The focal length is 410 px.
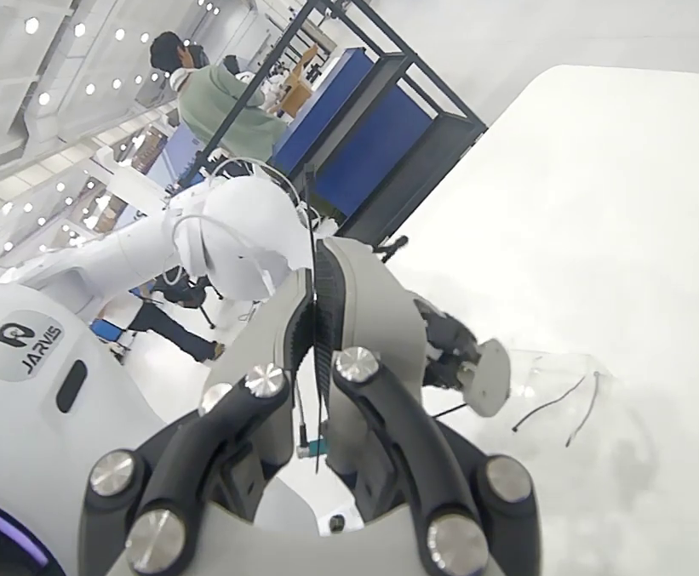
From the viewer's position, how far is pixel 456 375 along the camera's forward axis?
0.322 m

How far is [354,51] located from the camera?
1.673 metres

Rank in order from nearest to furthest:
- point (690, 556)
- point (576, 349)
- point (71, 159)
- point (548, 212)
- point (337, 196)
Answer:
point (690, 556), point (576, 349), point (548, 212), point (337, 196), point (71, 159)

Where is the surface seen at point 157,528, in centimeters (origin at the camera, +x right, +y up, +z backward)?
(-2.8, -3.6, -5.8)

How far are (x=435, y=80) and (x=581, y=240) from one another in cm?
99.7

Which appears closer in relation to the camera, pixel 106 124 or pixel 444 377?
pixel 444 377

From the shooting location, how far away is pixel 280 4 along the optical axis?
558.8cm

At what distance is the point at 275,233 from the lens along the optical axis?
1.092 feet

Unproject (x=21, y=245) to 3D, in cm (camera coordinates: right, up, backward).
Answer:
(-435.7, 55.8, -491.5)

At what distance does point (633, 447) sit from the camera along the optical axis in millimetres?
378

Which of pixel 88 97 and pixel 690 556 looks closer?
pixel 690 556

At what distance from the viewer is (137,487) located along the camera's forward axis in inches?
2.67

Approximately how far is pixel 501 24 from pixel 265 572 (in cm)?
326.6

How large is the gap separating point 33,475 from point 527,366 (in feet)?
1.717

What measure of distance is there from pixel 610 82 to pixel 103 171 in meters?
6.076

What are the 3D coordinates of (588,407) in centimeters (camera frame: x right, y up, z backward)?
(23.5, -11.6, -42.4)

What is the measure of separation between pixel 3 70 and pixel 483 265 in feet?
17.887

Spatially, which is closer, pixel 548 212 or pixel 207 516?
pixel 207 516

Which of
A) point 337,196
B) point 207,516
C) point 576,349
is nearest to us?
point 207,516

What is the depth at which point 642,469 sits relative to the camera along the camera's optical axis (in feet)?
1.195

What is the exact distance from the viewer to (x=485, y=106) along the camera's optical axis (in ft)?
7.280

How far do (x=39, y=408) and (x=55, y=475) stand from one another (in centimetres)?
6.5

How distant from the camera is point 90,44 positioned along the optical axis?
4.633m
